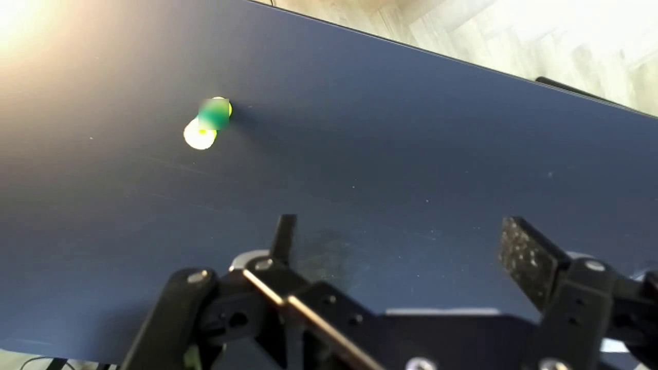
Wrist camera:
What's the camera's distance to the spot at (331, 151)? Tell me briefly.
Somewhere near 0.555 m.
How far is the spot at (48, 207) to the spot at (331, 151)? Answer in a sentence.
I'd say 0.436 m.
What's the z-distance of the spot at (458, 304) from the camera? Answer in a sentence.
The depth is 0.703 m.
What's the camera depth reading for the spot at (356, 283)? Tell me briefly.
Approximately 0.670 m.
how far away is the spot at (268, 229) from the spot at (474, 211)
Tell me briefly.
Just about 0.336 m.
What is the depth value of the spot at (474, 211)? Tell me briefly.
0.616 m from the camera.
Would the spot at (268, 229) be more than 0.45 m from the camera in this shot?
yep
In this picture, how far from the camera is the spot at (514, 200)? Tell me briefly.
Roughly 0.609 m from the viewpoint.
